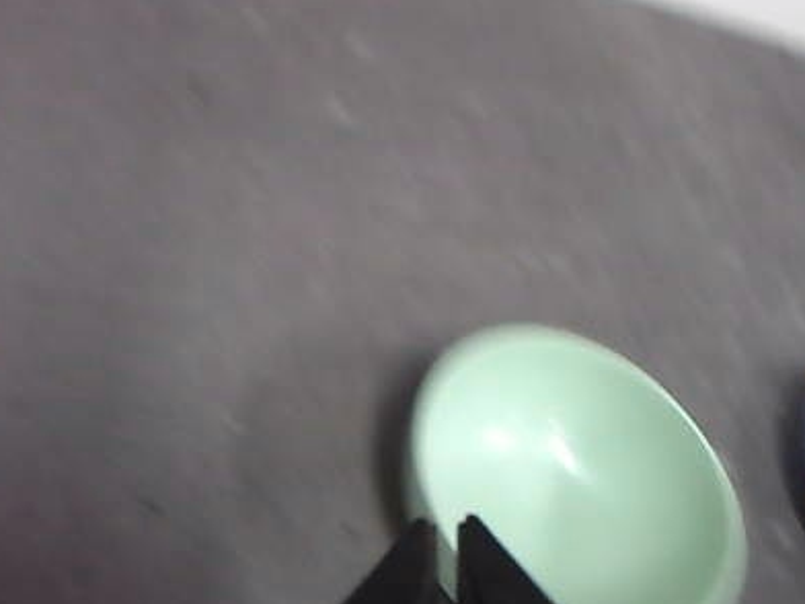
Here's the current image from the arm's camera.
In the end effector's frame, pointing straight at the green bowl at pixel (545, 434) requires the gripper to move down.
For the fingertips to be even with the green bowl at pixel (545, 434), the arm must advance 0.258 metres.
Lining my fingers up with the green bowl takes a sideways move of 0.041 metres right.
